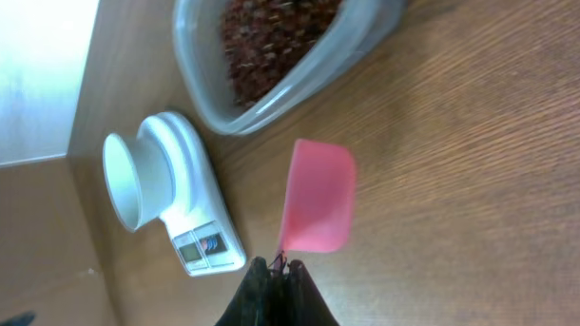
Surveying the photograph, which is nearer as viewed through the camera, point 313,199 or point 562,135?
point 313,199

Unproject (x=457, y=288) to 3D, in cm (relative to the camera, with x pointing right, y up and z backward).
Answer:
(10.7, -8.0, -19.8)

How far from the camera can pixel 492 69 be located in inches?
6.39

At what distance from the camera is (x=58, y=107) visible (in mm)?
801

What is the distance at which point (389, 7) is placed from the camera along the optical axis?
0.176 meters

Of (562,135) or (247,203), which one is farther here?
(247,203)

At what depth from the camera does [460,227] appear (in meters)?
0.189

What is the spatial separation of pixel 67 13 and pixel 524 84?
700 mm

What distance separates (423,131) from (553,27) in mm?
76

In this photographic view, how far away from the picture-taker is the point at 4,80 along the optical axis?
2.102 ft

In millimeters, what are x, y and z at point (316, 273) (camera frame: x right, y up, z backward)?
(24, -102, -287)

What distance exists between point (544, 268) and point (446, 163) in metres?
0.072

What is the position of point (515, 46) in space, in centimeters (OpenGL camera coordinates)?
(11.2, 5.8, -15.3)

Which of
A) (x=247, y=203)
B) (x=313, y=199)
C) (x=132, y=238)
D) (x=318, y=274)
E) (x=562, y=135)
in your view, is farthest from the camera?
(x=132, y=238)

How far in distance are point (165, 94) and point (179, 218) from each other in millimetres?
174

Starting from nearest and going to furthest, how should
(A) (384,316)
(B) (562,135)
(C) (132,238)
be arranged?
(B) (562,135), (A) (384,316), (C) (132,238)

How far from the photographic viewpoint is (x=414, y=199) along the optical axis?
8.12 inches

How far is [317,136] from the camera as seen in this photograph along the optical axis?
0.830 feet

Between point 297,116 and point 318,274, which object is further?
point 318,274

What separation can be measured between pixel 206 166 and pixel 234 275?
0.478ft

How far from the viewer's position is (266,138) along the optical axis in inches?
11.74

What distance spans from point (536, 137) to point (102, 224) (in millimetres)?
1003

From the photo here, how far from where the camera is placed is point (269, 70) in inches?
8.14
